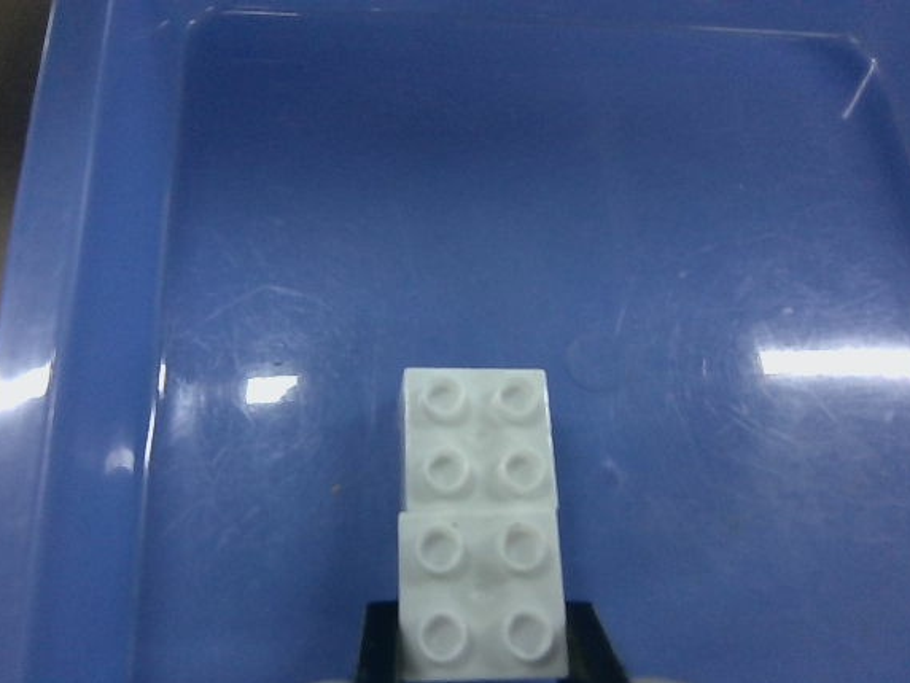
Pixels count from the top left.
[INFO] the tiny white square plastic brick at column 476, row 422 real width: 32 mm
[INFO] sensor-to-tiny white square plastic brick at column 476, row 422 distance: 159 mm
